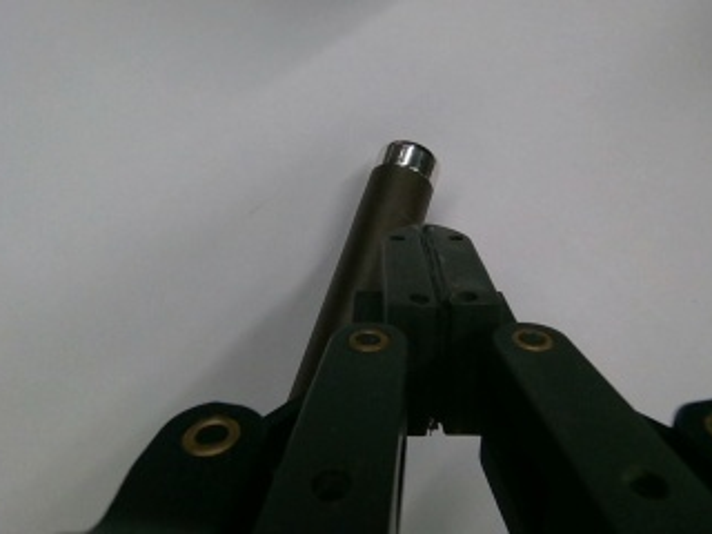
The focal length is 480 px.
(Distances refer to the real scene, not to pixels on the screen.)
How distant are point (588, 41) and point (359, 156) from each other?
0.379ft

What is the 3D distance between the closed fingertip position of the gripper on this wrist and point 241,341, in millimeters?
54

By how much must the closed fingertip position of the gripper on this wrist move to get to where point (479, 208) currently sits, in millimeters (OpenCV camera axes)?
(22, -26, 44)

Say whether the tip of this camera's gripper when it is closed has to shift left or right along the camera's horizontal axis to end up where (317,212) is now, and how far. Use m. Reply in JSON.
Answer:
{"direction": "left", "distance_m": 0.030}

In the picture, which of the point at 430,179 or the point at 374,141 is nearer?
the point at 430,179

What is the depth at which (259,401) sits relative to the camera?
12.6 cm

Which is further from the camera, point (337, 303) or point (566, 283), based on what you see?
point (566, 283)

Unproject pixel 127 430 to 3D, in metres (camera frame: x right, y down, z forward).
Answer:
(-0.055, 0.040, 0.120)

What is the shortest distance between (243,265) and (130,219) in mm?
35

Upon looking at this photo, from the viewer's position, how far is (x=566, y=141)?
0.170 meters

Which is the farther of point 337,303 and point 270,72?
point 270,72

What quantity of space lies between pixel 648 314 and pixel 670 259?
24 millimetres

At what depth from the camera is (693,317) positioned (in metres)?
0.149

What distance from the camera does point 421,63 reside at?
0.577ft

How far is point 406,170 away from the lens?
4.94 inches

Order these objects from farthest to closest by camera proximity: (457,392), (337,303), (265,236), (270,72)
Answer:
(270,72)
(265,236)
(337,303)
(457,392)

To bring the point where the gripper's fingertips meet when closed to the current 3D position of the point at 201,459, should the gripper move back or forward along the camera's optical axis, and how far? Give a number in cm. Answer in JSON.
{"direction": "back", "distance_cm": 5.7}

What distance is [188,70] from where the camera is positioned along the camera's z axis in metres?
0.163

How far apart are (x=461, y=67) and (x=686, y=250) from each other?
103 mm

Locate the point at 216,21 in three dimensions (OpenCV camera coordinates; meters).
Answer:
(-0.049, -0.087, 0.172)

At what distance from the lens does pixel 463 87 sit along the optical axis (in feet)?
0.570

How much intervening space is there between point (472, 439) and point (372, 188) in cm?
7.3

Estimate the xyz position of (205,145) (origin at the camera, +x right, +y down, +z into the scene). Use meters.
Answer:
(-0.046, -0.038, 0.152)

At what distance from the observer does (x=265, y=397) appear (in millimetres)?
126

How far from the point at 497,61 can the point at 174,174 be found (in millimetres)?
124

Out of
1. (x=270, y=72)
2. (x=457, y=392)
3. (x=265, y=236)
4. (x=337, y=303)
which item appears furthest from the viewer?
(x=270, y=72)

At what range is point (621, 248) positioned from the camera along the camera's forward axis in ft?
0.511
